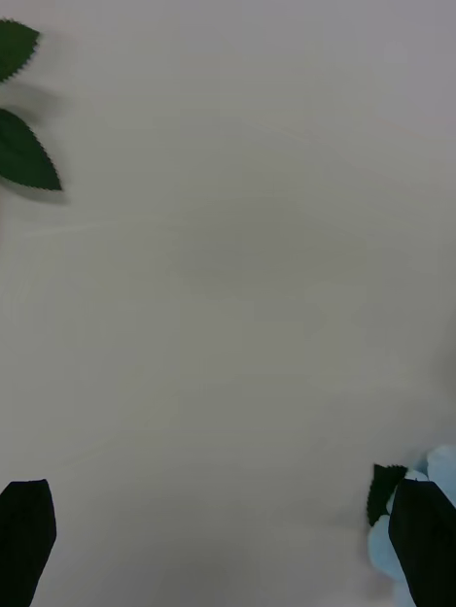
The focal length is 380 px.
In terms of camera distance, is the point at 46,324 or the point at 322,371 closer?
the point at 46,324

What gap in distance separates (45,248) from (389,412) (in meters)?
0.28

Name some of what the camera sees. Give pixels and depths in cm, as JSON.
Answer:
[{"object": "blue flower", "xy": [384, 556], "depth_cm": 27.9}]

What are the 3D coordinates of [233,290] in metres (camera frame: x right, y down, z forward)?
(0.004, -0.009, 0.264)

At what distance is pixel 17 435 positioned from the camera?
0.741 ft

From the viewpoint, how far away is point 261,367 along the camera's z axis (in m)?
0.27

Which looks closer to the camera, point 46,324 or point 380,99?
point 46,324

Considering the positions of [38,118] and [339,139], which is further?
[339,139]

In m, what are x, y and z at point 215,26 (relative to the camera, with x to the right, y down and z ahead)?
(-0.009, -0.191, 0.259)

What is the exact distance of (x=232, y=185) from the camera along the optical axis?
263 mm

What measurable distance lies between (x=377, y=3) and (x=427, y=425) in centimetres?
34.0

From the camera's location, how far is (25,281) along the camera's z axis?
22.6cm

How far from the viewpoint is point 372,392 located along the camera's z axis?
0.30 m

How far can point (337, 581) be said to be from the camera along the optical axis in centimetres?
29.0

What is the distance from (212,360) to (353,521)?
17.2cm

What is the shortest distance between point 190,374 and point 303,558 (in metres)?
0.17

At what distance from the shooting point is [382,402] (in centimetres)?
29.9

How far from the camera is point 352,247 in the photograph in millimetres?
290
